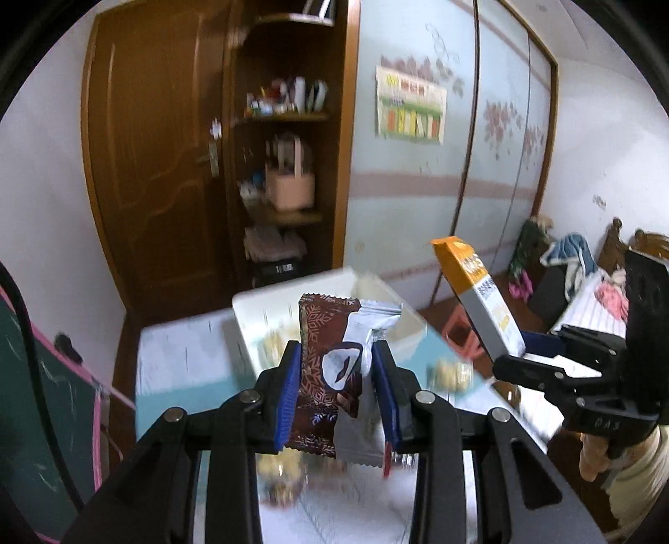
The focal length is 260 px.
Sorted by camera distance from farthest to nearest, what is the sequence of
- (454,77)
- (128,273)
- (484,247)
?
(484,247), (128,273), (454,77)

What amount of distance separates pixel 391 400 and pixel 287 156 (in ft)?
3.434

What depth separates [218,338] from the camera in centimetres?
50.9

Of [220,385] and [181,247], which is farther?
[181,247]

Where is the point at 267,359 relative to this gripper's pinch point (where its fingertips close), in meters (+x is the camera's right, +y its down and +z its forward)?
(-0.119, 0.106, 0.318)

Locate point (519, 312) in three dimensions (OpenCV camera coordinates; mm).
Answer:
(1532, 243, 1691)

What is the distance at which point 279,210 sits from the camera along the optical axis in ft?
3.469

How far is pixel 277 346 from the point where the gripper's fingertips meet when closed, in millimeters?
353

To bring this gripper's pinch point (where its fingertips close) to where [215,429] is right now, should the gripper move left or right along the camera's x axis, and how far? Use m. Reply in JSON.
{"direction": "left", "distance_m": 0.033}

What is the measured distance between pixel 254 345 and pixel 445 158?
1185mm

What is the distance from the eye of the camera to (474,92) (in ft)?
3.009

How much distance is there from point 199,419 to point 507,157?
195.4cm

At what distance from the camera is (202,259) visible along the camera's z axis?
1465mm

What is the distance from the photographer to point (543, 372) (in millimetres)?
112

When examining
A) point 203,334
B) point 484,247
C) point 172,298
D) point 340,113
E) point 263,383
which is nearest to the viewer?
point 263,383

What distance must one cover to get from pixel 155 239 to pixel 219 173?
0.544 metres

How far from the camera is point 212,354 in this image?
1.550 ft

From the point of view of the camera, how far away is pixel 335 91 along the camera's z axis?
732 millimetres

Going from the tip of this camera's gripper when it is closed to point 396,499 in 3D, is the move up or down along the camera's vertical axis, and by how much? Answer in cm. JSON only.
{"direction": "down", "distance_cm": 27.3}

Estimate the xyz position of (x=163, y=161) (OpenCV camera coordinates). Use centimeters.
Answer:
(-91.1, -65.2, 104.9)

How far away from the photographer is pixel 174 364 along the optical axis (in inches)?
17.05

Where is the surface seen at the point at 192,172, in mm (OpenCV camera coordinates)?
(-771, -607, 1163)

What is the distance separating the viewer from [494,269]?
197.4 cm

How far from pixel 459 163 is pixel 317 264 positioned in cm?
92.4

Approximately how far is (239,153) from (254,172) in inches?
5.65

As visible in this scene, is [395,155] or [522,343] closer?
[522,343]
